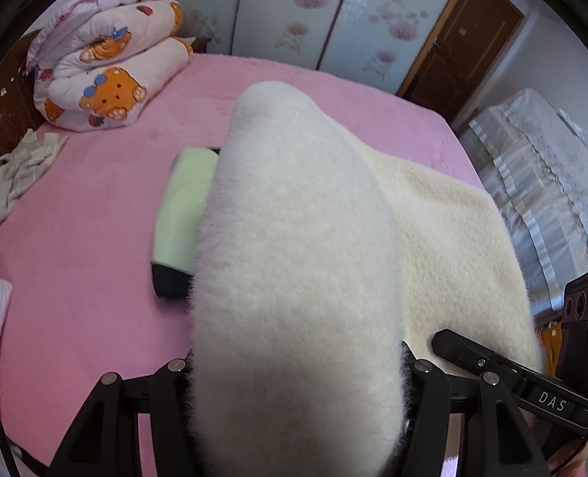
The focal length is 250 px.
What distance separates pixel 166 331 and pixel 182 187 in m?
0.249

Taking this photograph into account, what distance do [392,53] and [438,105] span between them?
123.4 centimetres

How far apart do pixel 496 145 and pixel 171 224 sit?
6.877ft

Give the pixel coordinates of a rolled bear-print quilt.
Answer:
(110, 76)

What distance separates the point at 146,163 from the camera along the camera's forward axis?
50.1 cm

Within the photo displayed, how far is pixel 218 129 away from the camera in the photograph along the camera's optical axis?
2.037ft

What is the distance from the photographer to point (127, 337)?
13.13 inches

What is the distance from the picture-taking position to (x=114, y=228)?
41.1 centimetres

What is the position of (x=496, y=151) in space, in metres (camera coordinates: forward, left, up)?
(1.307, -1.519, 0.694)

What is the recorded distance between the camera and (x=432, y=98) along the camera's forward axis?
219.8cm

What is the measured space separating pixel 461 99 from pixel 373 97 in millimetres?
2242

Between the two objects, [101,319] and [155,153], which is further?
[155,153]

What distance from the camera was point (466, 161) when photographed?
1012 millimetres

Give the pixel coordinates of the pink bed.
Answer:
(78, 295)

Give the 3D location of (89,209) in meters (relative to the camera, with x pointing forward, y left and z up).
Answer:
(0.408, 0.457, 0.075)

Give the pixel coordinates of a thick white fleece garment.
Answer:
(298,264)

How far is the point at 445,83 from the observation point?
6.512 feet

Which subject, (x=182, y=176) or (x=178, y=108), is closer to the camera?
(x=182, y=176)

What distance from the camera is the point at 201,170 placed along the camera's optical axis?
40.9 centimetres
